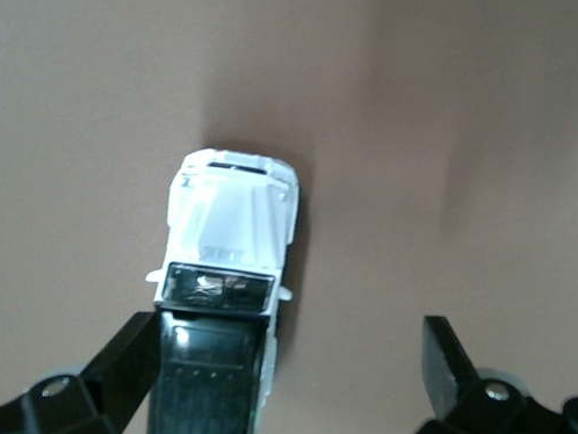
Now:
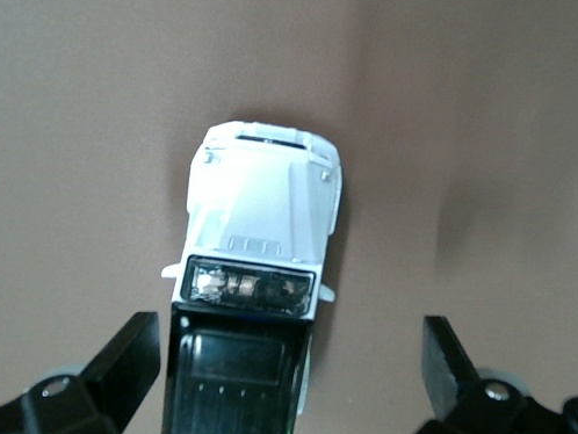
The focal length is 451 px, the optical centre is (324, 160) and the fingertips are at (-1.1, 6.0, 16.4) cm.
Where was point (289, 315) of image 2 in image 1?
[251, 312]
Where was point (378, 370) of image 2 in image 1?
[339, 357]
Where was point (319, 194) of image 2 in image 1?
[277, 211]
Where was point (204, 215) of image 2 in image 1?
[182, 229]
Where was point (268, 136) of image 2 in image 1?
[235, 162]
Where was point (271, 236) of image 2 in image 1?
[237, 246]
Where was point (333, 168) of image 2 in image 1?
[290, 189]
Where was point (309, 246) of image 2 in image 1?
[269, 255]
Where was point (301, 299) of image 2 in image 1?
[261, 299]
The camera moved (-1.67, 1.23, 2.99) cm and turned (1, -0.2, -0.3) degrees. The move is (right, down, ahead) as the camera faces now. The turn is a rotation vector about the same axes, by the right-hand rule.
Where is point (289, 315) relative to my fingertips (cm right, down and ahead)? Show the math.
Match in image 1: (251, 312)
Lens distortion: small
Without the rotation = (251, 312) rotated by (-1, 0.2, 0.3) degrees = (251, 320)
Parallax in x = 251 - 289 = -38 px
Pixels from centre = 251 - 324 = -73 px
Depth = (focal length * move right - pixels from centre * move ahead) / parallax = (451 * (-1.67) - (-73) * 2.99) / (-38) = (-753.17 - (-218.27)) / (-38) = -534.9 / (-38) = 14.1 cm
Right of the camera = (x - centre x) * depth / focal length = (289 - 324) * 14.1 / 451 = -1.1 cm
Down from the camera = (y - centre y) * depth / focal length = (315 - 160) * 14.1 / 451 = 4.8 cm
Offset = (right, down, depth) - fingertips = (-1.1, 4.8, 14.1) - (-1.1, 6.0, 16.4) = (0.0, -1.2, -2.3) cm
If I closed now, would that point be between the fingertips? maybe
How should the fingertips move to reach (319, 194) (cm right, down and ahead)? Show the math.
Match in image 1: (277, 211)
Lens distortion: small
Without the rotation = (277, 211) rotated by (-1, 0.2, 0.3) degrees = (278, 219)
Parallax in x = 278 - 319 = -41 px
Pixels from centre = 278 - 324 = -46 px
Depth = (focal length * move right - pixels from centre * move ahead) / parallax = (451 * (-1.67) - (-46) * 2.99) / (-41) = (-753.17 - (-137.54)) / (-41) = -615.63 / (-41) = 15.0 cm
Right of the camera = (x - centre x) * depth / focal length = (319 - 324) * 15.0 / 451 = -0.2 cm
Down from the camera = (y - centre y) * depth / focal length = (194 - 160) * 15.0 / 451 = 1.1 cm
Offset = (right, down, depth) - fingertips = (-0.2, 1.1, 15.0) - (-1.1, 6.0, 16.4) = (0.9, -4.9, -1.4) cm
If I closed now, would that point be between the fingertips? no
